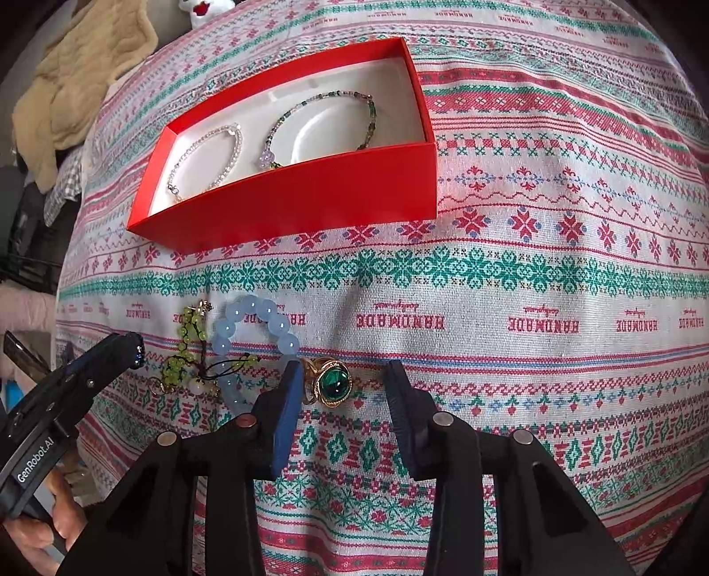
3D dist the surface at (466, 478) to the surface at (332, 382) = 8 centimeters.
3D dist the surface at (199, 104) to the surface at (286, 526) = 28 centimeters.
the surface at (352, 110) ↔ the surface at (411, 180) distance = 6 centimeters.
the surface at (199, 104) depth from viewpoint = 14 centimeters.
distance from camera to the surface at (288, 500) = 12 centimeters.
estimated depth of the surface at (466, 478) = 5 centimeters.
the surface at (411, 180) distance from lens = 10 centimeters.
